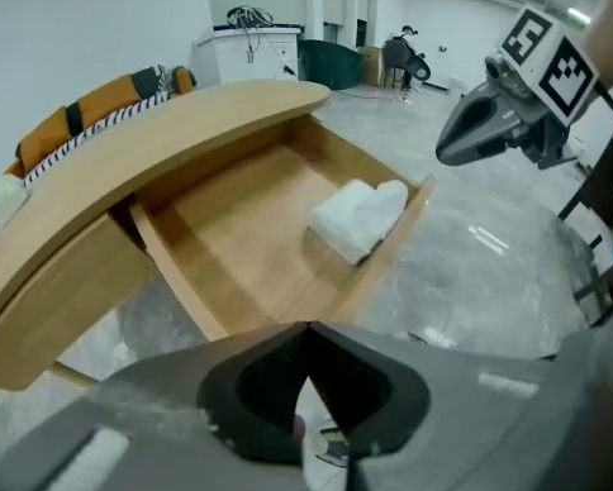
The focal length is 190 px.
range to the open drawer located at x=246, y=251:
0.25 meters
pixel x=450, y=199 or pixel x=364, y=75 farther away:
pixel x=364, y=75
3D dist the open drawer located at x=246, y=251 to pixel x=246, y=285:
0.05 meters
